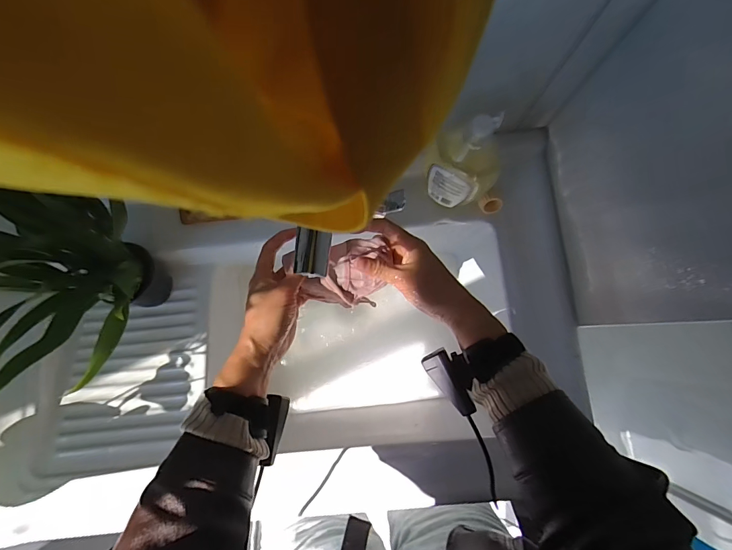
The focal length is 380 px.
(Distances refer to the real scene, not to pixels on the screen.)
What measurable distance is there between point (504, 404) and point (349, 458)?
0.455 meters

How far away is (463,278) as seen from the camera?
2.054 feet

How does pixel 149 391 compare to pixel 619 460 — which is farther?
pixel 149 391

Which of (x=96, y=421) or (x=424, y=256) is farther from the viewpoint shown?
(x=96, y=421)

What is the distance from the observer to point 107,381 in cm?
54.4

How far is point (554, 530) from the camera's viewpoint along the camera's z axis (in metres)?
0.320

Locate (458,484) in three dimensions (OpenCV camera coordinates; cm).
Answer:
(11.1, 25.2, 46.3)

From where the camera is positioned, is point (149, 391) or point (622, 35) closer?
point (622, 35)

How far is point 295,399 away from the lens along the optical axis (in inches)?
24.12

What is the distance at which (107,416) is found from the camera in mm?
524

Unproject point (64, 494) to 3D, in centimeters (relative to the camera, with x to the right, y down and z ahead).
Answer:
(-39.0, 28.4, 48.3)

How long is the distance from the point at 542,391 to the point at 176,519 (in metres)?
0.316

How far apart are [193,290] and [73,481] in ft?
0.950

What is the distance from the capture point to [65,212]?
1.343ft

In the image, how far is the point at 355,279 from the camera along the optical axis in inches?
16.88

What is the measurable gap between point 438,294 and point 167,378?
41.6cm

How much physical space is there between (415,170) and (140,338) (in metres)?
0.489

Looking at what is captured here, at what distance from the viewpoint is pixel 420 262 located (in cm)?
40.5

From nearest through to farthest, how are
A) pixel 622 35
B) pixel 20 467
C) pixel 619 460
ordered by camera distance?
pixel 619 460
pixel 622 35
pixel 20 467

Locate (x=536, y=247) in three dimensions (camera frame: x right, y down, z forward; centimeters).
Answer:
(23.3, -3.8, 52.1)

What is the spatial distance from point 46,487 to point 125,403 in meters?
0.127

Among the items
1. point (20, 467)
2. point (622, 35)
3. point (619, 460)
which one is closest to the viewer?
point (619, 460)

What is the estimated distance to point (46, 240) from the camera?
1.329 feet
